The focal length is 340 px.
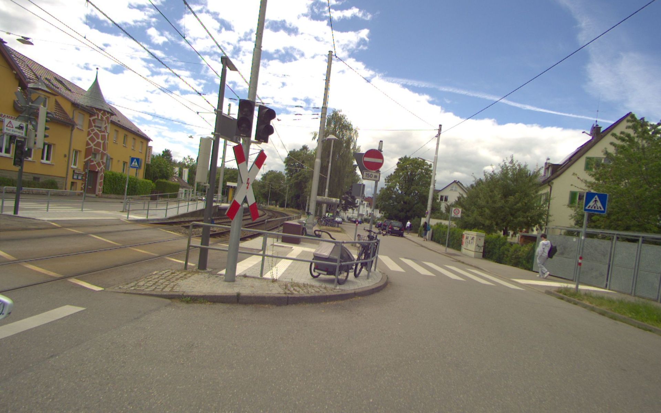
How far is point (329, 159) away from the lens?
44.6m

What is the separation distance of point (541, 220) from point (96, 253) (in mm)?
30136

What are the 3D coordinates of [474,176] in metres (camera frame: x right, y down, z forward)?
(12.49, -3.28, 29.67)

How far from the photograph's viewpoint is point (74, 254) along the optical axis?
7213mm

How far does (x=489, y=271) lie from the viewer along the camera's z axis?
15.4m

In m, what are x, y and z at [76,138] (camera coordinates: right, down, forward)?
(-22.80, -6.59, 30.29)

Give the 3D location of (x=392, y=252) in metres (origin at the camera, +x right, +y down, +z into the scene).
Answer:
(3.20, 1.84, 17.83)

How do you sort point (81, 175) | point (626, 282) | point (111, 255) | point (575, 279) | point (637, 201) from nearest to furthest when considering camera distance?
point (111, 255)
point (626, 282)
point (575, 279)
point (637, 201)
point (81, 175)

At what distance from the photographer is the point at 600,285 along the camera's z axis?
1335cm

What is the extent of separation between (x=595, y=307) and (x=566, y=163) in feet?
90.0

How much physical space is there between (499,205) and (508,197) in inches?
81.3

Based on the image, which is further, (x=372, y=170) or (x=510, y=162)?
(x=510, y=162)

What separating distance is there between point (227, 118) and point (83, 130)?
3208cm

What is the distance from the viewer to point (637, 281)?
12.2 m

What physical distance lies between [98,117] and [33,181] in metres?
8.65

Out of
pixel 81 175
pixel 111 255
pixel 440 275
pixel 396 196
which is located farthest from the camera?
pixel 396 196

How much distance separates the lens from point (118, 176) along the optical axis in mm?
36763

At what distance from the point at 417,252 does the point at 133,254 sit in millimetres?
16193

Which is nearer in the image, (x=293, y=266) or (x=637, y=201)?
(x=293, y=266)

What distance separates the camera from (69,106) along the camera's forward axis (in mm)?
29176

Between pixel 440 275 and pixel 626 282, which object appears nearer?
pixel 440 275

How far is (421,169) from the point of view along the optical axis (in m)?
59.2

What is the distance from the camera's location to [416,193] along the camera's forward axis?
62060mm
